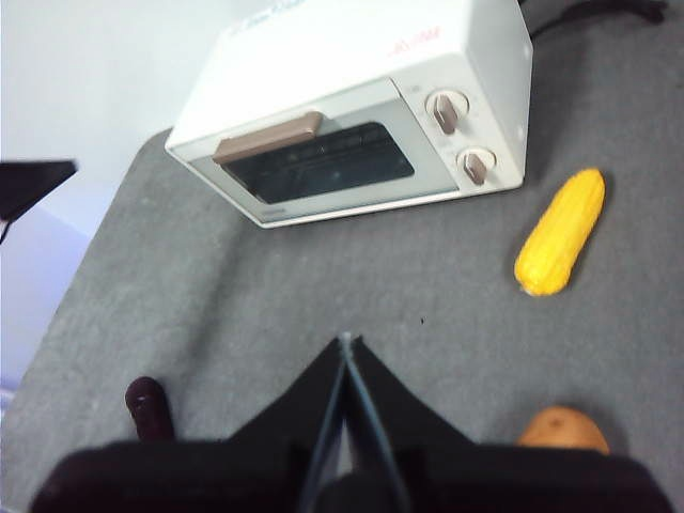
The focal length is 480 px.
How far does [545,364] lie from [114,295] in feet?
2.357

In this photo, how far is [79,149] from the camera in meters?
1.186

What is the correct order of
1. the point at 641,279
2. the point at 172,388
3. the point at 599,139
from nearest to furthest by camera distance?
the point at 641,279
the point at 599,139
the point at 172,388

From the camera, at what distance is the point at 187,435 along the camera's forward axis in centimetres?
58.8

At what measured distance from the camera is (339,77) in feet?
1.411

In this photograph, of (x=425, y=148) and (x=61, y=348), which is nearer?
(x=425, y=148)

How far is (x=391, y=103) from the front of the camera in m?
0.422

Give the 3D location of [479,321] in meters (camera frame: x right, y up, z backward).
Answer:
(0.124, -0.064, -0.465)

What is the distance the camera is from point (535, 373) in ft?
1.360

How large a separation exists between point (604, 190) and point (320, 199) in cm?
30.7

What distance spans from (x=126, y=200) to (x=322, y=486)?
1048 millimetres

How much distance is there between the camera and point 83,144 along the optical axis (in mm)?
1169

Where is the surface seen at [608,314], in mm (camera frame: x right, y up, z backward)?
(217, -50, -408)

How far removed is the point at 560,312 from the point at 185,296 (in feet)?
1.749

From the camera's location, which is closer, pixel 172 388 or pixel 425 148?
pixel 425 148

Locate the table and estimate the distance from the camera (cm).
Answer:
(321, 289), 59.5 cm

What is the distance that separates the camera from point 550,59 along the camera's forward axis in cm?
58.8

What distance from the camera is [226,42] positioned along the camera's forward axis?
61.9 centimetres
